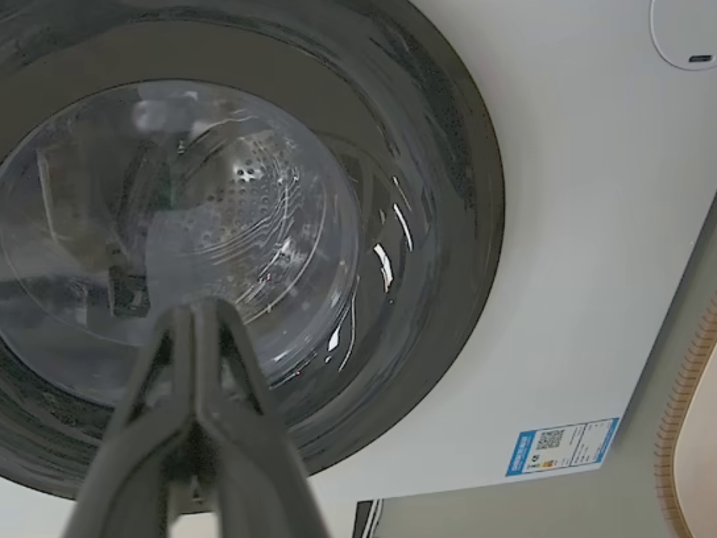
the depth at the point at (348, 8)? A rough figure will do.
About 17 in.
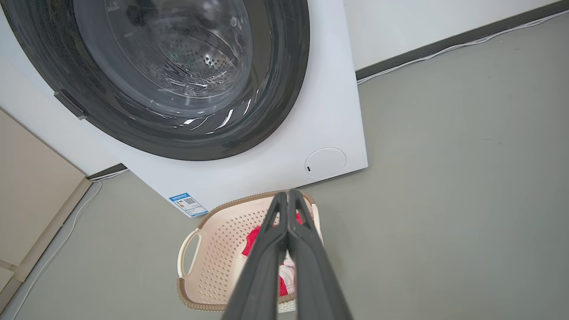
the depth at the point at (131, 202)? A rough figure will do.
About 42 in.
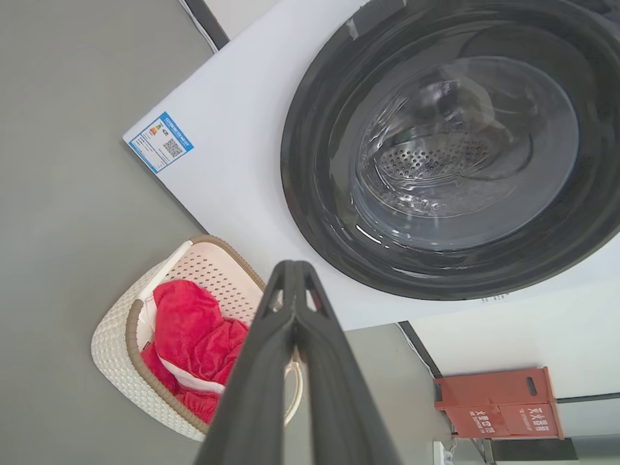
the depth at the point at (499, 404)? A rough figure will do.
About 66 in.
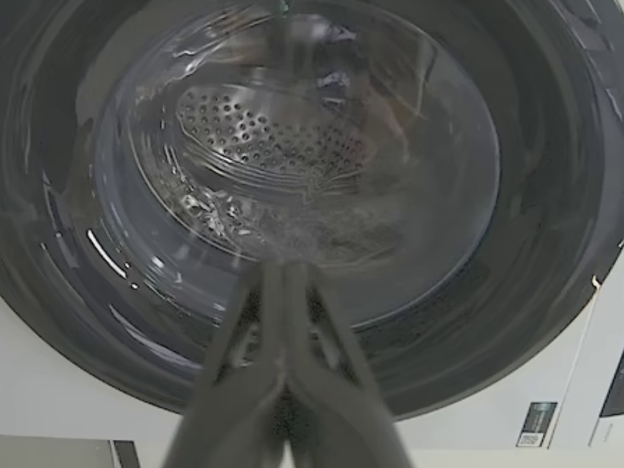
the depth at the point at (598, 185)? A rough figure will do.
About 19 in.
